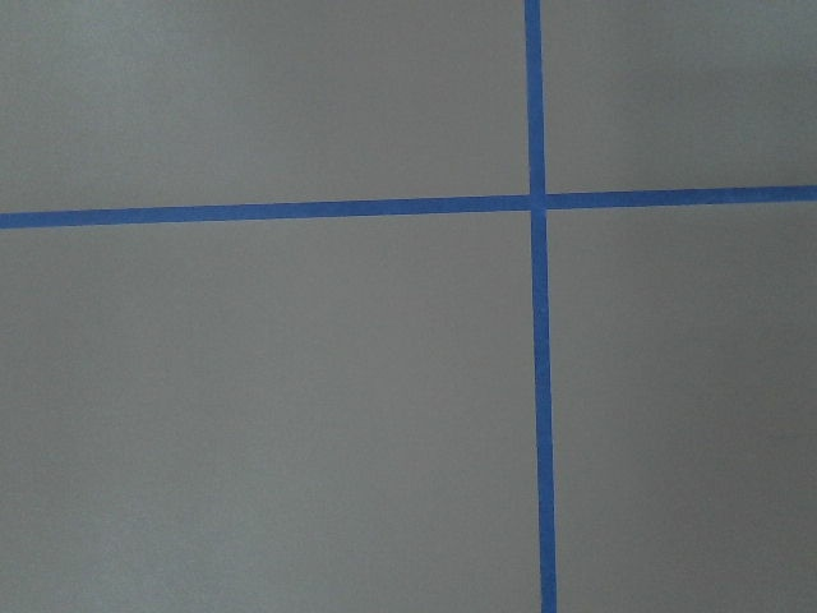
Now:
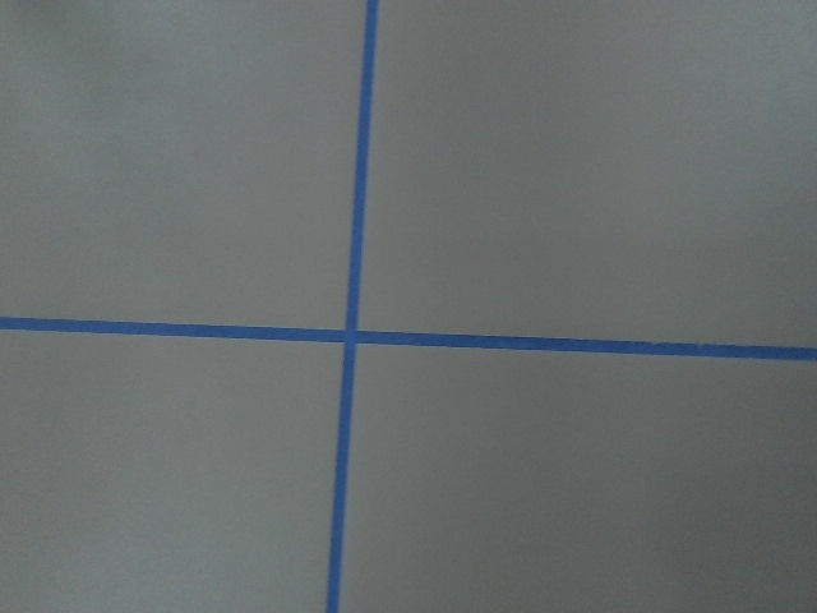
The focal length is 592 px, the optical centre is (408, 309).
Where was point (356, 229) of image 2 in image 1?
[536, 65]
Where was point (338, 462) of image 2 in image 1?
[534, 358]
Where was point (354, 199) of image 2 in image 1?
[530, 27]
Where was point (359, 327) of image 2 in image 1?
[547, 190]
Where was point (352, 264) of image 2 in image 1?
[534, 111]
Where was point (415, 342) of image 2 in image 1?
[620, 203]
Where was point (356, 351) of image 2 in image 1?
[547, 220]
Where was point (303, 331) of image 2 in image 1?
[476, 199]
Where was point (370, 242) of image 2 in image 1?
[555, 80]
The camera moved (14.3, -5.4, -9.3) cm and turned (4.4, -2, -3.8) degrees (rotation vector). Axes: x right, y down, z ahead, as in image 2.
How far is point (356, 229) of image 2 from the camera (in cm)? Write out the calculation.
Same point in image 1: (536, 65)
Lens distortion: small
Corrected for the turn = (536, 65) rotated by (-4.4, 2, 3.8) degrees = (568, 124)
Parallax in x = 568 - 356 = 212 px
Pixels from centre = 568 - 408 = 160 px
Depth = (focal length · move right - pixels from centre · move ahead) / parallax = (592 · 14.3 - 160 · (-9.3)) / 212 = (8465.6 - (-1488)) / 212 = 9953.6 / 212 = 47.0 cm
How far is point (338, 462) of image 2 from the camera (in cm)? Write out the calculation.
Same point in image 1: (534, 358)
Lens distortion: small
Corrected for the turn = (534, 358) rotated by (-4.4, 2, 3.8) degrees = (552, 414)
Parallax in x = 552 - 338 = 214 px
Pixels from centre = 552 - 408 = 144 px
Depth = (focal length · move right - pixels from centre · move ahead) / parallax = (592 · 14.3 - 144 · (-9.3)) / 214 = (8465.6 - (-1339.2)) / 214 = 9804.8 / 214 = 45.8 cm
